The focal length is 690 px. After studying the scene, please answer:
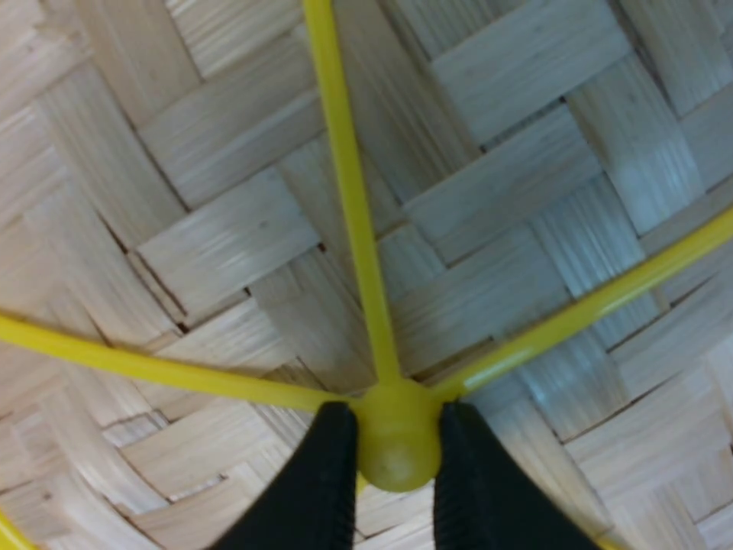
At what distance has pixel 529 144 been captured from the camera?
110mm

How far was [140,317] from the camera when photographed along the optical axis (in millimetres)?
120

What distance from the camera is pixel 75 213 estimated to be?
115 mm

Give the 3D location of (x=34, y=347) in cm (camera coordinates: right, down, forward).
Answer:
(-5.8, 1.3, 12.2)

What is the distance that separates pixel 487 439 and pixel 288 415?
0.041m

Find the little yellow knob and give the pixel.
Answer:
[398, 451]

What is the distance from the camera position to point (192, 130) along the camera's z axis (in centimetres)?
10.9

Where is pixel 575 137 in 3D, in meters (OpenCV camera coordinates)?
(0.033, -0.022, 0.110)

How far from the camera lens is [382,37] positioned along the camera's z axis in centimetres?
10.3

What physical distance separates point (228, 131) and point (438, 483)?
6.5 centimetres

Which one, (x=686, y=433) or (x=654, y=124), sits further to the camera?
(x=686, y=433)

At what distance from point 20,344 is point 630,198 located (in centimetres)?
10.7

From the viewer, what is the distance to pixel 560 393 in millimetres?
124

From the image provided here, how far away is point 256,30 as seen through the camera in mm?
104

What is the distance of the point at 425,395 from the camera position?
0.118m

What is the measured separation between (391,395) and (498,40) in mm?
59

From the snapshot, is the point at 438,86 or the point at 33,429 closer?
the point at 438,86
